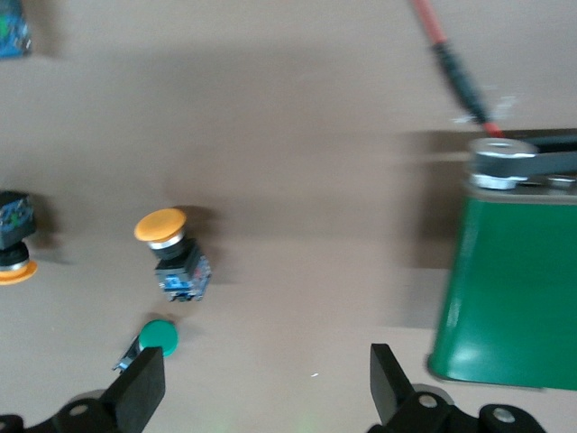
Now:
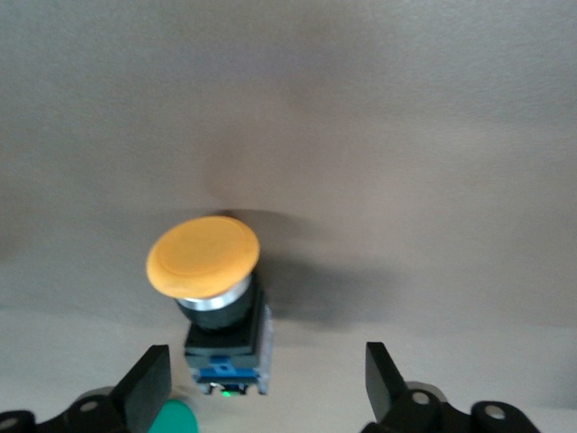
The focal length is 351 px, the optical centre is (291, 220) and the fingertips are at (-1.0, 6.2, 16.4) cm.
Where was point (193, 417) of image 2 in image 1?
[175, 331]
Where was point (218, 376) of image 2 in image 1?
[174, 287]
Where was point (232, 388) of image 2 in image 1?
[181, 294]
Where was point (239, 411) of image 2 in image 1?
[204, 331]
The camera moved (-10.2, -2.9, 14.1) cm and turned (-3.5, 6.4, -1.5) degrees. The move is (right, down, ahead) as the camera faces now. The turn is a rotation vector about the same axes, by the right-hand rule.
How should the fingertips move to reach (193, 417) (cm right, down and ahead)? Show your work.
Same point in image 1: (175, 331)
Lens distortion: small
With the camera's turn undone = (175, 331) rotated by (3.5, -6.4, 1.5) degrees = (129, 309)
Disparity in y = 309 − 417 = -108 px
Pixels from centre = 309 − 220 = 89 px
Depth = (focal length × move down − pixels from centre × move ahead) ÷ disparity = (351 × (-2.9) − 89 × 14.1) ÷ (-108) = (-1017.9 − 1254.9) ÷ (-108) = -2272.8 ÷ (-108) = 21.0 cm
Right of the camera = (x − centre x) × depth ÷ focal length = (193 − 291) × 21.0 ÷ 351 = -5.9 cm
Down from the camera = (y − centre y) × depth ÷ focal length = (417 − 220) × 21.0 ÷ 351 = 11.8 cm
From the fingertips = (right, down, depth) − fingertips = (-5.9, 11.8, 21.0) − (-1.0, 6.2, 16.4) = (-4.9, 5.6, 4.6) cm
Between the fingers? no
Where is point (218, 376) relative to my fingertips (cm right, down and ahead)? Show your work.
Same point in image 1: (174, 287)
Lens distortion: small
With the camera's turn undone = (174, 287) rotated by (3.5, -6.4, 1.5) degrees = (128, 264)
Disparity in y = 264 − 376 = -112 px
Pixels from centre = 264 − 220 = 44 px
Depth = (focal length × move down − pixels from centre × move ahead) ÷ disparity = (351 × (-2.9) − 44 × 14.1) ÷ (-112) = (-1017.9 − 620.4) ÷ (-112) = -1638.3 ÷ (-112) = 14.6 cm
Right of the camera = (x − centre x) × depth ÷ focal length = (218 − 291) × 14.6 ÷ 351 = -3.0 cm
Down from the camera = (y − centre y) × depth ÷ focal length = (376 − 220) × 14.6 ÷ 351 = 6.5 cm
From the fingertips = (right, down, depth) − fingertips = (-3.0, 6.5, 14.6) − (-1.0, 6.2, 16.4) = (-2.0, 0.3, -1.8) cm
Between the fingers? maybe
